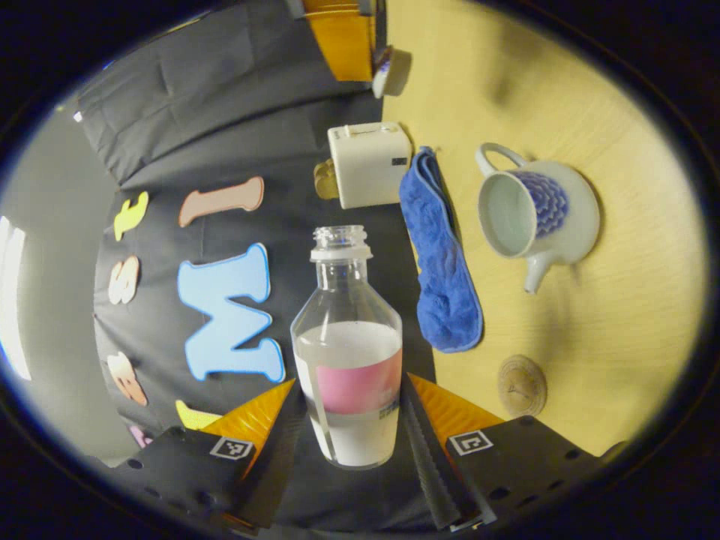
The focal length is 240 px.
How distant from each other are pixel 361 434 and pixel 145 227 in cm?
95.0

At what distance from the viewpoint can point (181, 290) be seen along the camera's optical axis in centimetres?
51.7

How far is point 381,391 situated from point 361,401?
11 mm

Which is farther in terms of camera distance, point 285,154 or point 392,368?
point 285,154

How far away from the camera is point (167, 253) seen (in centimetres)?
55.0

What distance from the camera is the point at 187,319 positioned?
493 mm

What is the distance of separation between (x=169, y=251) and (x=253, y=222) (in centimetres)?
30.9

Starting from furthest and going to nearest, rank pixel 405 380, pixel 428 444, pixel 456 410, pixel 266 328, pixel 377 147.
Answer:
pixel 266 328, pixel 377 147, pixel 405 380, pixel 456 410, pixel 428 444

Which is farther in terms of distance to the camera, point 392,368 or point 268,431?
point 392,368

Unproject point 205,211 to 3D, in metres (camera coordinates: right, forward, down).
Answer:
(-0.443, 0.568, -0.197)

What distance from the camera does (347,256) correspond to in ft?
0.343

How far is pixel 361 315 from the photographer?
100 mm

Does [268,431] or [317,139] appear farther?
[317,139]

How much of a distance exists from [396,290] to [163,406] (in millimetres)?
800

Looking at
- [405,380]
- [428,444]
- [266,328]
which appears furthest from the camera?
[266,328]

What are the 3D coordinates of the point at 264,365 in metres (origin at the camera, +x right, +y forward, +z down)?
(-0.208, 0.460, 0.241)

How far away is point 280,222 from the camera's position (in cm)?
54.9

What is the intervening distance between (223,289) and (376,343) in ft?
1.747

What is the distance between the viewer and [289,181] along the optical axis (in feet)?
1.890

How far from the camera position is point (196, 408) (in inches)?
16.93

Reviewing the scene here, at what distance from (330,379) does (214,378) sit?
556mm

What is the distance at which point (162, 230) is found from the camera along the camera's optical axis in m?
0.577

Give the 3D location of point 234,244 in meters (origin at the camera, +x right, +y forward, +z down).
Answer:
(-0.314, 0.541, -0.073)
